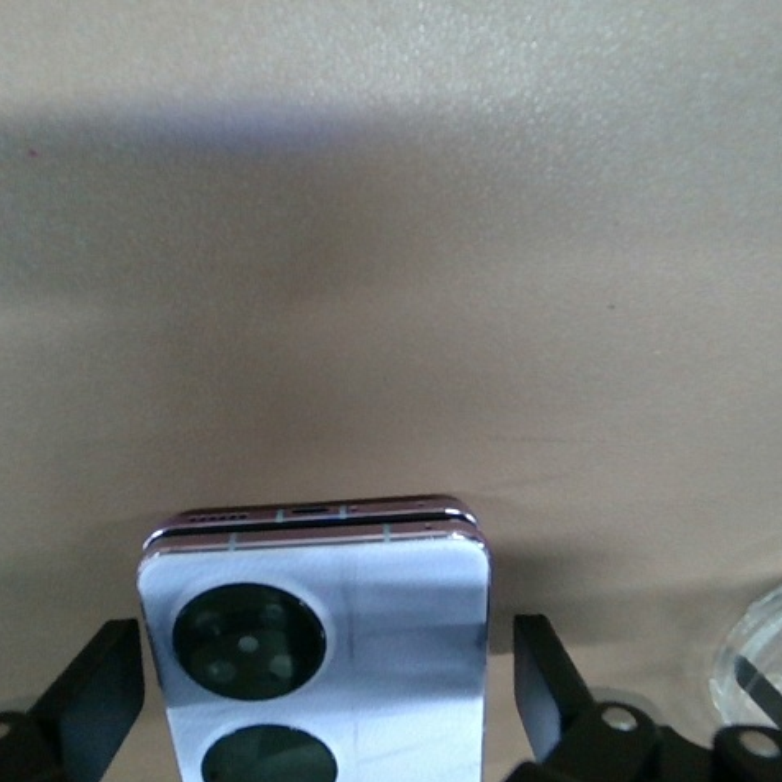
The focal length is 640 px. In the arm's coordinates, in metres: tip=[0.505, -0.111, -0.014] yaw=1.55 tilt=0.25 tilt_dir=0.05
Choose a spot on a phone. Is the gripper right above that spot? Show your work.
Phone: at (316, 631)
Going straight down, the gripper lands at: (328, 628)
Error right in the picture ≈ -0.001 m
Error up in the picture ≈ 0.015 m
Picture right, in the arm's axes = (cos(yaw), sin(yaw)) = (cos(1.55), sin(1.55)) = (0.021, 1.000)
Picture up, in the arm's axes = (-sin(yaw), cos(yaw)) = (-1.000, 0.021)
Move = error right × picture right + error up × picture up = -0.001 × (0.021, 1.000) + 0.015 × (-1.000, 0.021) = (-0.015, -0.001) m
New position = tip + move = (0.505, -0.111) + (-0.015, -0.001) = (0.490, -0.112) m
Distance to move = √((-0.015)² + (-0.001)²) = 0.015 m
Lined up (within 0.02 m)? 0.015 < 0.02, so yes
